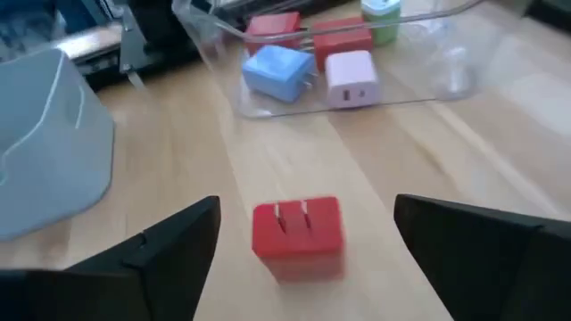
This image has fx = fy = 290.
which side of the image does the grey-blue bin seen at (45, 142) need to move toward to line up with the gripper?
right

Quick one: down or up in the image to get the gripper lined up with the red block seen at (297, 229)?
down

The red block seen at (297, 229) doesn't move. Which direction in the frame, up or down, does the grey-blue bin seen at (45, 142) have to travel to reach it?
down

